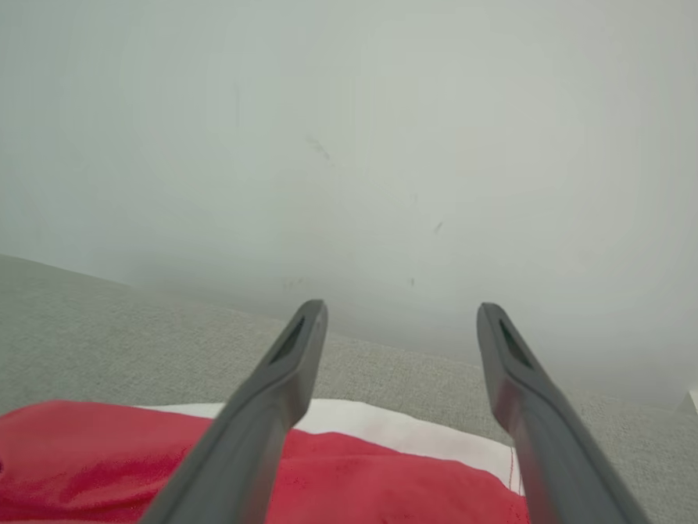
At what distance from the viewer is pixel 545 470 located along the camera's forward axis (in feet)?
0.20

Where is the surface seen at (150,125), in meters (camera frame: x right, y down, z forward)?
(-0.262, -0.181, 0.541)

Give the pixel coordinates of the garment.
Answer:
[390, 485]

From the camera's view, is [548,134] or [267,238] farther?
[267,238]

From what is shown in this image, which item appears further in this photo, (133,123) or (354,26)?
(133,123)

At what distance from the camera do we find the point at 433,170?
426mm

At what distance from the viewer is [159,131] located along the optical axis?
541 millimetres

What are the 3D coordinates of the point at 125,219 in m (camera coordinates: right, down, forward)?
(-0.359, -0.069, 0.668)

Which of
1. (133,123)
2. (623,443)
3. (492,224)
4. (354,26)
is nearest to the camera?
(623,443)

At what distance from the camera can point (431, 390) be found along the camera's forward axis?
11.02 inches

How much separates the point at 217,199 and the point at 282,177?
0.12 metres

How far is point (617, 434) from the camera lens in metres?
0.24

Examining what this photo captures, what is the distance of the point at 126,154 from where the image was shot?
587mm

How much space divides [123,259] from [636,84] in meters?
0.79

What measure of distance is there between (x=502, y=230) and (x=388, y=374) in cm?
23.8

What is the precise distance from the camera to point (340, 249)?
21.14 inches

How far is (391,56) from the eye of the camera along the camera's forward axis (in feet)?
1.25

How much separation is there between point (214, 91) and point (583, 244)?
46.9cm
